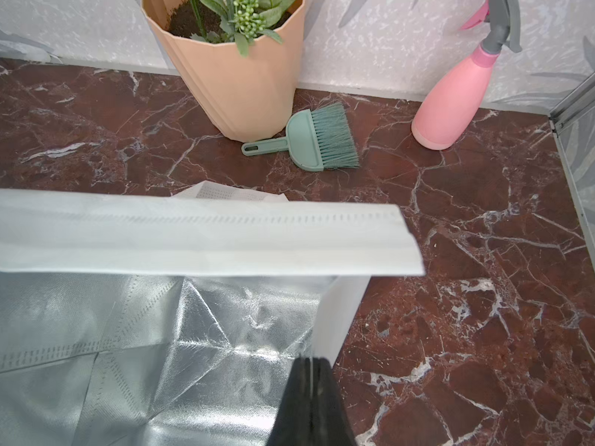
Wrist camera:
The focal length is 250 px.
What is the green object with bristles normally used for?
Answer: It is normally used for sweeping up dust and small debris.
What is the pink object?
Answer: It is a spray bottle with a grey nozzle.
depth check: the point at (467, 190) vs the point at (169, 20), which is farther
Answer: The point at (467, 190)
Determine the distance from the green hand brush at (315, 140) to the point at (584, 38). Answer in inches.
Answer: 18.3 inches
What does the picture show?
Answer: A silver-lined white bag lies open on a dark red marble-patterned surface, near a potted plant, a small green brush and a pink spray bottle.
